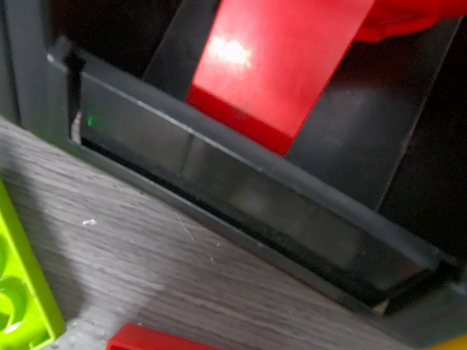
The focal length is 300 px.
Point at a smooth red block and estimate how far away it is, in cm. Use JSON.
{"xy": [292, 12], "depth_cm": 6.9}
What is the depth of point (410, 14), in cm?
9.4
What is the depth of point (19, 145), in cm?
11.2
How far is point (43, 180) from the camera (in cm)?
11.1
